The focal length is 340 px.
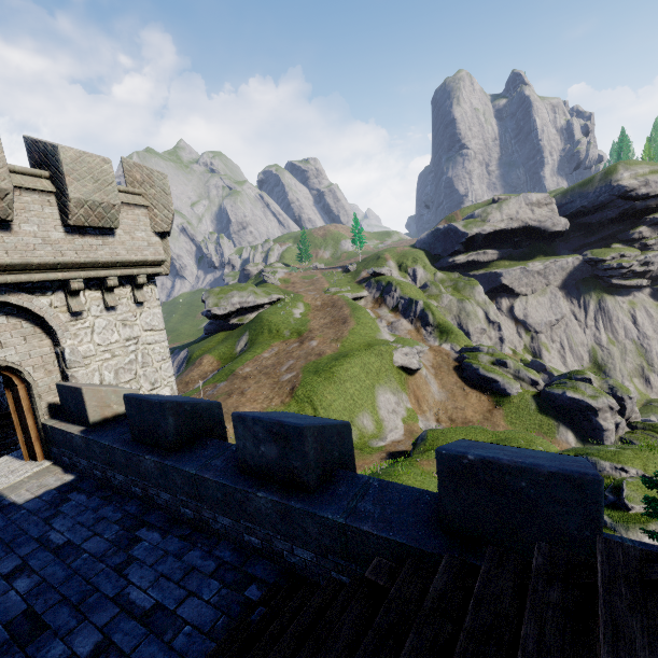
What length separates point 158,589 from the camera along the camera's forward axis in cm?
461

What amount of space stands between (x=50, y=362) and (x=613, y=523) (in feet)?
77.2

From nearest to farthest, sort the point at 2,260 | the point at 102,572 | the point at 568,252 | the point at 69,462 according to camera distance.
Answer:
the point at 102,572 < the point at 2,260 < the point at 69,462 < the point at 568,252

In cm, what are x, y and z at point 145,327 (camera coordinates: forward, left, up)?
(1116, 597, 3)

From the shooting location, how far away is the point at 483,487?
3.37 m

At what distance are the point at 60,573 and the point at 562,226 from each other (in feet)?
260

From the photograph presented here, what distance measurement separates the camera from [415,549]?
359 centimetres

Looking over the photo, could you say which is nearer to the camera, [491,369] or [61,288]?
[61,288]

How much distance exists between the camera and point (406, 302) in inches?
2126

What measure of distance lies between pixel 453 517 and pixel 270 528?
249 cm

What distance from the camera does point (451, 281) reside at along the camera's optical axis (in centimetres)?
6510

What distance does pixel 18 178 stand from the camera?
301 inches

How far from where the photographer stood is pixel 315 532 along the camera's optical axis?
169 inches

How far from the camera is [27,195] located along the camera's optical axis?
7793 millimetres

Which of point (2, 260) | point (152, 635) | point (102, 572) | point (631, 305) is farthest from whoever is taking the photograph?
point (631, 305)

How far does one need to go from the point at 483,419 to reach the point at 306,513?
116ft

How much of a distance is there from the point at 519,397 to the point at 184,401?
3732 centimetres

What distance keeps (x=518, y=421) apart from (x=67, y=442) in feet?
121

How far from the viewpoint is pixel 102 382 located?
32.0 ft

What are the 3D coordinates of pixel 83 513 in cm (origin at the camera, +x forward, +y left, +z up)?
(640, 460, -345)

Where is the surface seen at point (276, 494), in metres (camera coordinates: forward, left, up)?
(4.66, 0.71, -2.24)

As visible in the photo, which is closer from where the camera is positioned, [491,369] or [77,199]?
[77,199]
